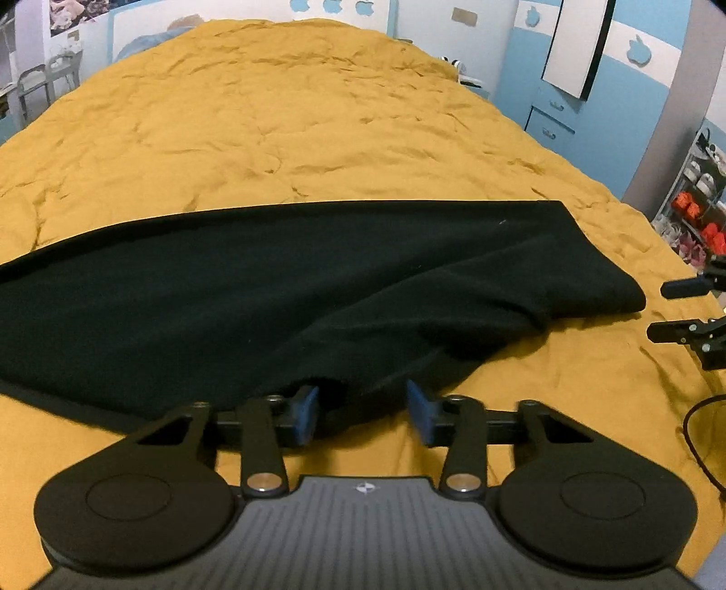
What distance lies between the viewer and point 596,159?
1.161 m

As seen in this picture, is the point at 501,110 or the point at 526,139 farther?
the point at 501,110

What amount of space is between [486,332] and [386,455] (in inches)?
3.65

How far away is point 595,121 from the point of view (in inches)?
42.80

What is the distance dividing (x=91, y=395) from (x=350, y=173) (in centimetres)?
34.5

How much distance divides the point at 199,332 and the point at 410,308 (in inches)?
5.10

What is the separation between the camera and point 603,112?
1.021 meters

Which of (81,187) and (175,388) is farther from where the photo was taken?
(81,187)

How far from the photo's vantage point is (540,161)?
0.498 metres

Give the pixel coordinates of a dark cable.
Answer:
(687, 431)

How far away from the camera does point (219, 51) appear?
90.8 centimetres

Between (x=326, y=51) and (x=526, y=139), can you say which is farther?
(x=326, y=51)

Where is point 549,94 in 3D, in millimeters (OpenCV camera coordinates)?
(951, -1069, 1287)

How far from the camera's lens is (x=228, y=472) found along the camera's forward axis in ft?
0.479

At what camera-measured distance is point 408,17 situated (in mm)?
1319

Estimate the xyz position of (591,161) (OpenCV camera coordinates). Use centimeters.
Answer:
(104.5, -65.1, 119.1)

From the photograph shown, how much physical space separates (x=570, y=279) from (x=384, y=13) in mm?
1788

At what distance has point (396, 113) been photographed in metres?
0.573

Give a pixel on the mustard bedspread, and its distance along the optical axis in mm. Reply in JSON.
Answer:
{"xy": [295, 123], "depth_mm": 483}
